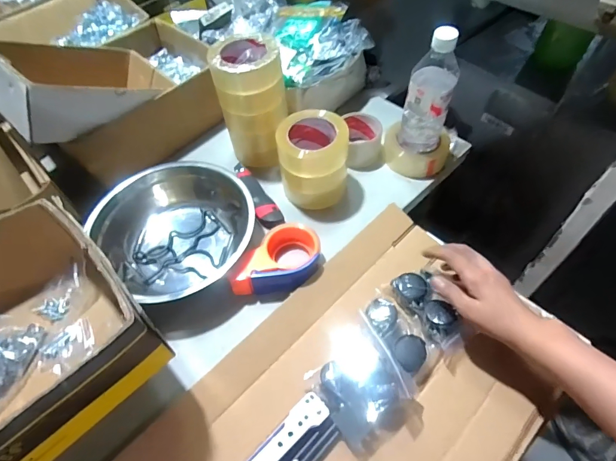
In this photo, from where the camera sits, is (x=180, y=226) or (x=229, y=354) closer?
(x=229, y=354)

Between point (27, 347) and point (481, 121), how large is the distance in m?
0.867

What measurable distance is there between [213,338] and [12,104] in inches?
17.93

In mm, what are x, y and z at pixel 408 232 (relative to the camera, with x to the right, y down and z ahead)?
(162, 3, 624)

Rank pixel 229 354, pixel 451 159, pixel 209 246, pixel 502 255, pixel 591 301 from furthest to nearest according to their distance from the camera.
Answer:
pixel 591 301 > pixel 502 255 > pixel 451 159 > pixel 209 246 > pixel 229 354

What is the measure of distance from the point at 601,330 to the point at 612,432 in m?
1.117

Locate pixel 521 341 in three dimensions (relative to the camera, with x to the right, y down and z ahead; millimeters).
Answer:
(236, 123, 426)

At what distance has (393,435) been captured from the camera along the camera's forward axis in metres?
0.463

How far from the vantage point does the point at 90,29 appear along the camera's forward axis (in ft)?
2.725

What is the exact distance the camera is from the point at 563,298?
4.223ft

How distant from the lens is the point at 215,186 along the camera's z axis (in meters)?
0.589

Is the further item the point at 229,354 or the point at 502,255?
the point at 502,255

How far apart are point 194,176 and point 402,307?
364 mm

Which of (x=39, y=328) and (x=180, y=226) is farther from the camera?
(x=180, y=226)

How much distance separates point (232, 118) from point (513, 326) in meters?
0.524

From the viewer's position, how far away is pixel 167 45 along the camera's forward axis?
0.857 metres

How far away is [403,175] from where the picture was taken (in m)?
0.695

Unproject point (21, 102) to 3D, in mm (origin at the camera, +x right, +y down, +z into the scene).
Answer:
(-398, -178, 528)

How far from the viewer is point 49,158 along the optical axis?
754 millimetres

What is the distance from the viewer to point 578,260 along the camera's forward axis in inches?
49.85

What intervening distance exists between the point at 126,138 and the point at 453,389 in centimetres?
65.1

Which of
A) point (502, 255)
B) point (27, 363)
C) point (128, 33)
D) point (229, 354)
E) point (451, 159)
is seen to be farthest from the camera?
point (502, 255)

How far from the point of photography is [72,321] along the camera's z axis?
450mm
